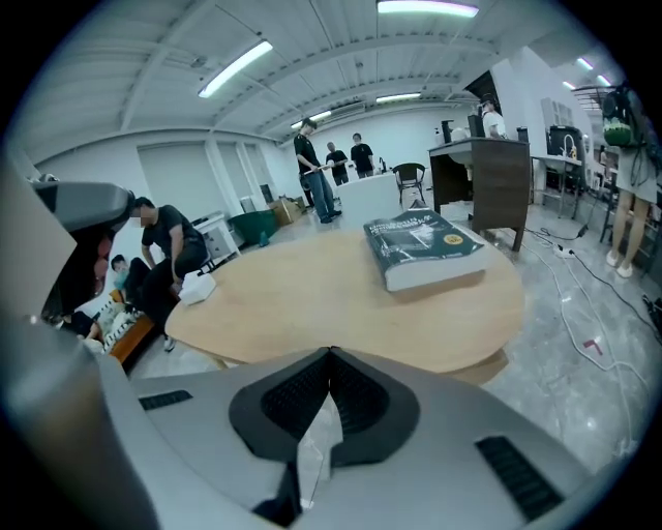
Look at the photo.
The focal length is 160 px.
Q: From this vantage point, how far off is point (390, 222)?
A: approx. 1.2 feet
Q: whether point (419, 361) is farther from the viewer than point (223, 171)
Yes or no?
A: no
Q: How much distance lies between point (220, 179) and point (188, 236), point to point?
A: approx. 7.9 feet
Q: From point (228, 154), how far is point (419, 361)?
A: approx. 15.2 feet
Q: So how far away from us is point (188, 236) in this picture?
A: approx. 3.7 feet
